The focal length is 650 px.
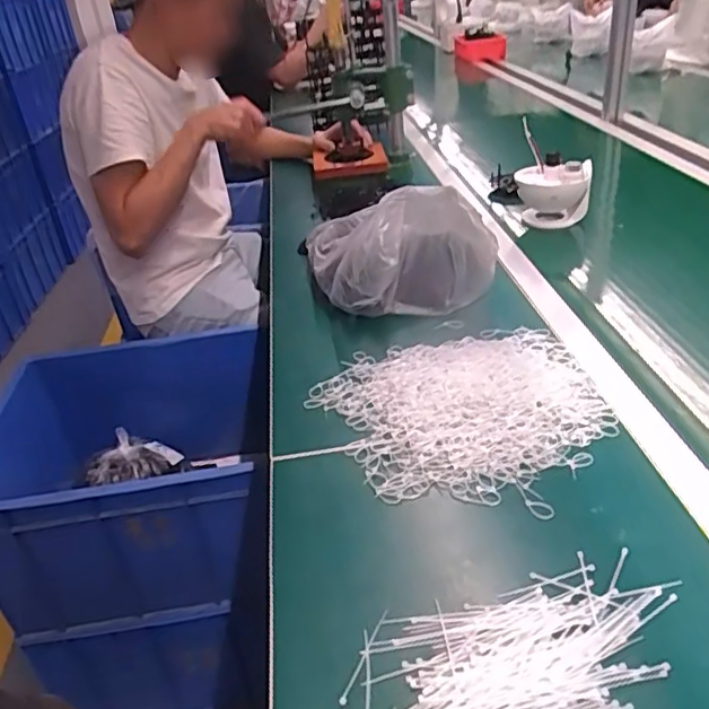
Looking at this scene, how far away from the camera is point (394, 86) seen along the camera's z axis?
1.326m

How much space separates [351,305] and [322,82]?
1.385m

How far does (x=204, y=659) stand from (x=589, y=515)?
777mm

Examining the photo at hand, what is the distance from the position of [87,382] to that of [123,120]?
477mm

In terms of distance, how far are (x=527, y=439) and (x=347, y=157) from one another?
94.0cm

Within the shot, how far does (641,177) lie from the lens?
5.622 ft

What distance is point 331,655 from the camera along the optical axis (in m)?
0.458

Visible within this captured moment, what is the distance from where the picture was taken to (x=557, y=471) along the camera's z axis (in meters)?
0.593

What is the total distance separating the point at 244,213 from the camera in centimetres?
229.0

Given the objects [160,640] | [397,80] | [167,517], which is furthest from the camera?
[397,80]

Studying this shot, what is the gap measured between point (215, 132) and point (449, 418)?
795 mm

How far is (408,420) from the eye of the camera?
2.182 feet

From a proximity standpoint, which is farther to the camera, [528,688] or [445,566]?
[445,566]

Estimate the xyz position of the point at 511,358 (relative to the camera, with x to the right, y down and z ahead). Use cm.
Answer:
(17.4, 0.4, 72.5)

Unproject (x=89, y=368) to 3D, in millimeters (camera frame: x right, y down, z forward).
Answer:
(-492, 26, 1217)

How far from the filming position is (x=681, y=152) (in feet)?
5.514

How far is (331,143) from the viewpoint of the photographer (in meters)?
1.470

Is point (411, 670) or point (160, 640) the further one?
point (160, 640)

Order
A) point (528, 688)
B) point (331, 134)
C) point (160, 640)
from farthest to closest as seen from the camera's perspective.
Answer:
1. point (331, 134)
2. point (160, 640)
3. point (528, 688)

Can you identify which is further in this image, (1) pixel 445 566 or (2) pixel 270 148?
(2) pixel 270 148

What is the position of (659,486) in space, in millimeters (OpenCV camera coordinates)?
(263, 113, 563)

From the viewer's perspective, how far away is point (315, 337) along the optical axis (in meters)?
0.832

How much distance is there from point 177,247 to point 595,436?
98.3 cm
